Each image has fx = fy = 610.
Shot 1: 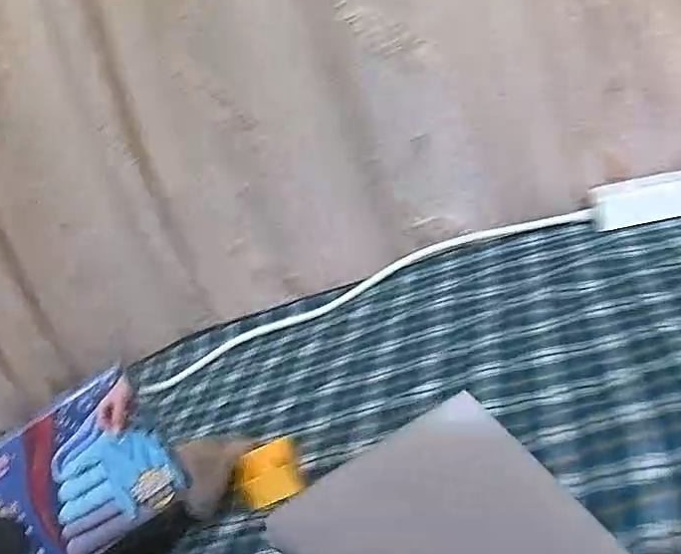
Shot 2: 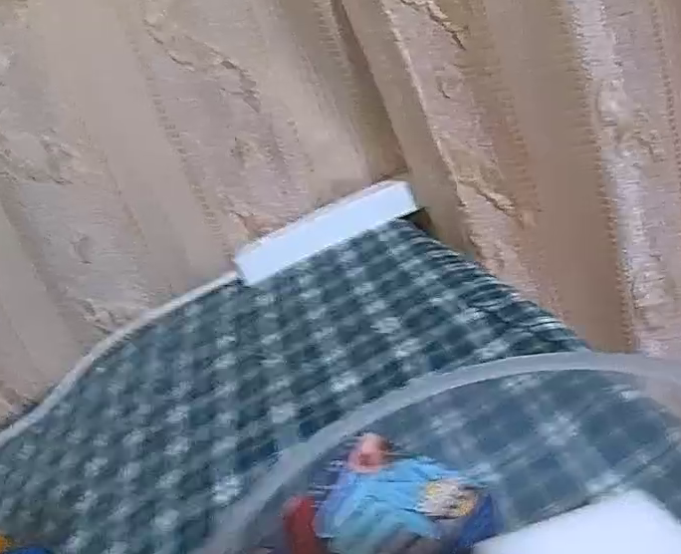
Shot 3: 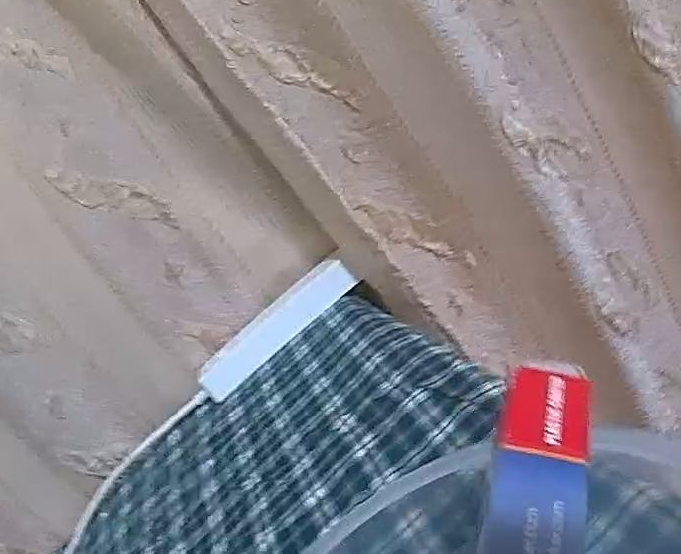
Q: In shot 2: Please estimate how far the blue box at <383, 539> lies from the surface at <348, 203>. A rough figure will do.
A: 0.41 metres
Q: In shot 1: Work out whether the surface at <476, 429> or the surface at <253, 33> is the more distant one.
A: the surface at <253, 33>
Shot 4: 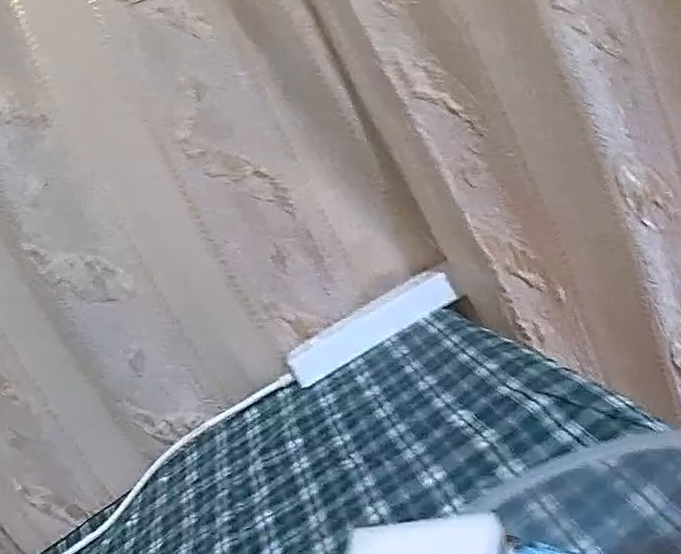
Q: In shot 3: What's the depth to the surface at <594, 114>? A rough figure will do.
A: 0.59 metres
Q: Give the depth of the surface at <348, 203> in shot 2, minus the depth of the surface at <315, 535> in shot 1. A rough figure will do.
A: 0.45 metres
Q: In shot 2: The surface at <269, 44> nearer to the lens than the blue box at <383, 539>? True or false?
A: false
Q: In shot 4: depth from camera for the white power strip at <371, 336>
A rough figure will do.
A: 0.58 metres
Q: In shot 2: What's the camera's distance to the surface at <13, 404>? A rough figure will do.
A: 0.60 metres
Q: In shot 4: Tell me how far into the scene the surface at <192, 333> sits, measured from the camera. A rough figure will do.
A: 0.59 metres
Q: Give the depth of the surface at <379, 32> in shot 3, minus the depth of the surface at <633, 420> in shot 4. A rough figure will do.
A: 0.20 metres
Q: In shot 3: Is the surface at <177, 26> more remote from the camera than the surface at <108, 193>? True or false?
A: false
